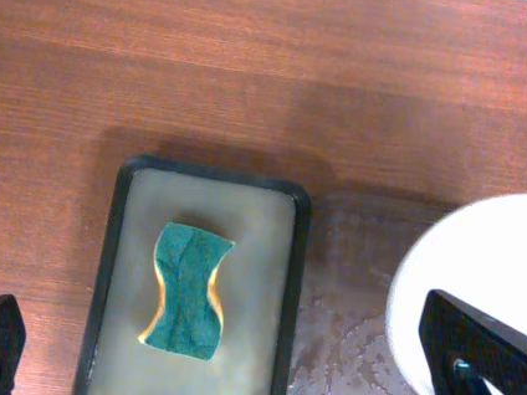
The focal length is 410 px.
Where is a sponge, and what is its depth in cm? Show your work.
Location: (183, 332)
Edges: (176, 353), (200, 229)
Span in pixels = √((200 - 176)² + (353 - 229)²) = 126 px
Real span ≈ 11.5 cm
Distance from the camera = focal length × real span / span in pixels = 410 × 11.5 / 126 = 37.4 cm
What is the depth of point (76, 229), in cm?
41.1
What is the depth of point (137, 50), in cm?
45.5
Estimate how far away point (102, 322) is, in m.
0.389
